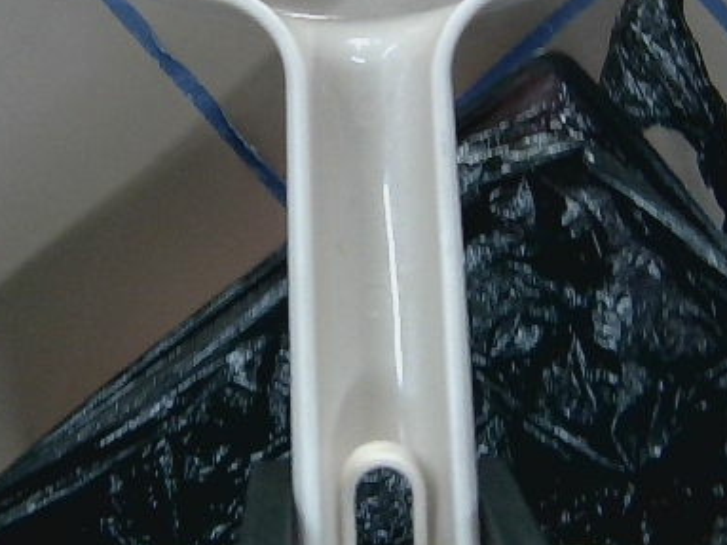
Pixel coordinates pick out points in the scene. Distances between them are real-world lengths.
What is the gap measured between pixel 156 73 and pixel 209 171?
0.058 meters

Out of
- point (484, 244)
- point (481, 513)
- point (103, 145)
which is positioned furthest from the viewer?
point (103, 145)

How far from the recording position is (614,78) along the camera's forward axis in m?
0.426

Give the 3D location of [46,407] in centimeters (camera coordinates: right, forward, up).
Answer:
(-15.9, 44.2, -6.8)

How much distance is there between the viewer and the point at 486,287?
31.9 centimetres

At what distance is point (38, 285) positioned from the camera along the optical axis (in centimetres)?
43.9

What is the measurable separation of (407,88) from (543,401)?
7.73 inches

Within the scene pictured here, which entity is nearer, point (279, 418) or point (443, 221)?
point (443, 221)

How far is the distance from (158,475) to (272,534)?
0.216 m

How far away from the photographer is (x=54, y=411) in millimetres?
443

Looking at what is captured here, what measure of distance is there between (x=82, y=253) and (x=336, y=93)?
12.53 inches

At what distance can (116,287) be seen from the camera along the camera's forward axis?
1.455 feet

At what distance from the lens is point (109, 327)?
0.444 m

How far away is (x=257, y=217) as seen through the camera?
1.473 ft

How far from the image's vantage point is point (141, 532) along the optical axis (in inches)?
13.15

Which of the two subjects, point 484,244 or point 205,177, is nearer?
point 484,244

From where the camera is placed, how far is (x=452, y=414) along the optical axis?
14.4 cm

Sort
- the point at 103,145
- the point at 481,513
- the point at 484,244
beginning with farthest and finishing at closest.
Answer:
the point at 103,145, the point at 484,244, the point at 481,513

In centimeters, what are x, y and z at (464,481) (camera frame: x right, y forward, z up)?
(1.5, 14.1, -3.2)

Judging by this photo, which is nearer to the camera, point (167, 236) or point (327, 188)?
point (327, 188)

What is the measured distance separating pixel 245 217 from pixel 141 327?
0.077 meters

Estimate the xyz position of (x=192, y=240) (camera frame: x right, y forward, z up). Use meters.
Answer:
(-0.087, 0.446, 0.016)

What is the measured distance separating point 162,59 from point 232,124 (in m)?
0.049
